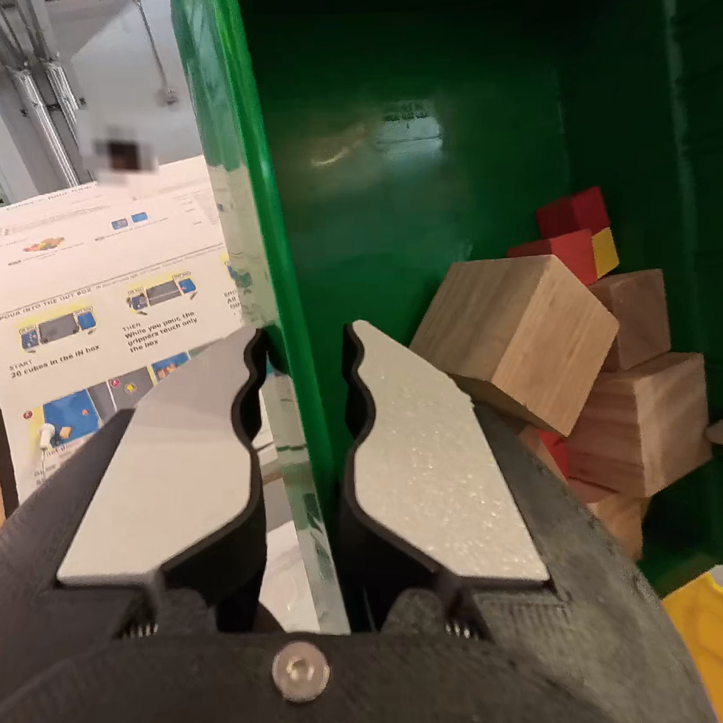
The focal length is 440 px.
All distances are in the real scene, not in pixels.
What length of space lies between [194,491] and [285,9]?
0.618ft

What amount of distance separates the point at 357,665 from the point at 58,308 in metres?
0.395

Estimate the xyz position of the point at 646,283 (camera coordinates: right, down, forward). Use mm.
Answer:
(125, -35, 220)

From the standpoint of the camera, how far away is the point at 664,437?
0.208 metres

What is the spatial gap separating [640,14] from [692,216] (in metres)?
0.090

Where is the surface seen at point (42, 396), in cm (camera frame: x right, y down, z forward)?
(-24.5, 2.6, 30.7)

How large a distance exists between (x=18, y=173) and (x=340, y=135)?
3950 mm

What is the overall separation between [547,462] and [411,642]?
163 mm

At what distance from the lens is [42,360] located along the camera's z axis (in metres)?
0.318

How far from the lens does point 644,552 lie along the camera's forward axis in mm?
230

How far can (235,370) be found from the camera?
10.1 cm

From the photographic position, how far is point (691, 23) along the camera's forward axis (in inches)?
7.85

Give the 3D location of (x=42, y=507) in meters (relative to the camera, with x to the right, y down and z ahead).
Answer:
(-0.052, 0.024, 0.065)

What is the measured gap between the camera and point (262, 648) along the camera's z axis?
1.94 inches

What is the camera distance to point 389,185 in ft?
0.643

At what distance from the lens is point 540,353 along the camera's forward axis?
174mm

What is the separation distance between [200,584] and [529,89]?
25.5cm

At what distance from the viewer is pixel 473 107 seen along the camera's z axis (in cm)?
21.4
